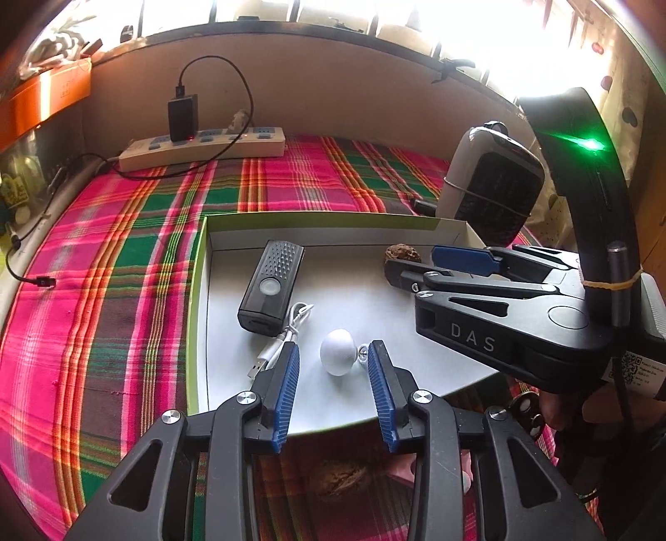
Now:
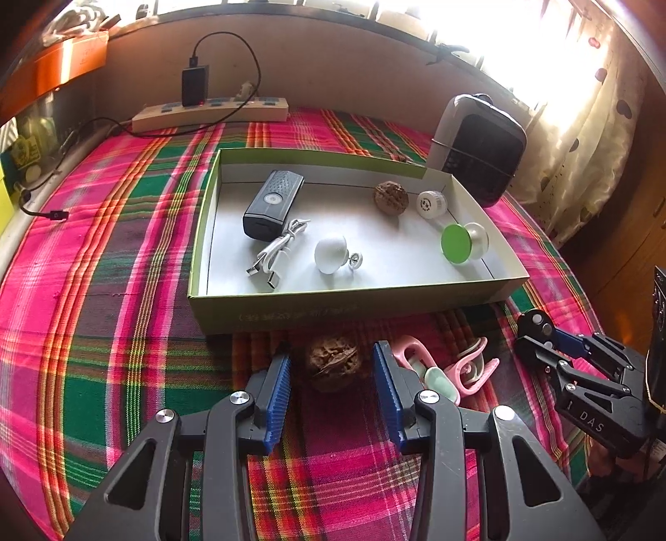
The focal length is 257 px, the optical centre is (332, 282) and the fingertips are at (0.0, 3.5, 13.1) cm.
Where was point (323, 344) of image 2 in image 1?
[333, 470]
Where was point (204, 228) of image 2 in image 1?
[196, 319]
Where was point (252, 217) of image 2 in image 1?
[248, 314]
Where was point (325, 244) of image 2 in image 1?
[332, 349]
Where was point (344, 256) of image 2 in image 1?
[352, 359]
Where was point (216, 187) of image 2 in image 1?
[205, 263]
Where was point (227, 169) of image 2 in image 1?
[217, 237]
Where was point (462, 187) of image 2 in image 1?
[476, 235]
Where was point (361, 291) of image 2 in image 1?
[371, 419]
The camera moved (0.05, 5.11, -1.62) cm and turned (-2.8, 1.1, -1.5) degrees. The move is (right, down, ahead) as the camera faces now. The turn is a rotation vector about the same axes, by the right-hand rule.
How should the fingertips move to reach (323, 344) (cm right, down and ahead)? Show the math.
Same point in image 1: (333, 470)
Lens distortion: too large to triangulate
Depth by eye ≈ 11.2 cm
Right of the camera = (x − centre x) × depth / focal length = (323 − 332) × 11.2 / 257 = -0.4 cm
Down from the camera = (y − centre y) × depth / focal length = (344 − 282) × 11.2 / 257 = 2.7 cm
From the fingertips = (right, down, depth) − fingertips = (-0.4, 2.7, 11.2) − (0.0, 3.5, 13.1) = (-0.4, -0.8, -1.9) cm
Between the fingers? maybe
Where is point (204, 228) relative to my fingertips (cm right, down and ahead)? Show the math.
Same point in image 1: (196, 319)
Lens distortion: too large to triangulate
Depth by eye ≈ 13.3 cm
Right of the camera ≈ -7.4 cm
Down from the camera ≈ -3.2 cm
From the fingertips = (right, down, depth) − fingertips = (-7.4, -3.2, 13.3) − (0.0, 3.5, 13.1) = (-7.4, -6.7, 0.2) cm
Between the fingers? no
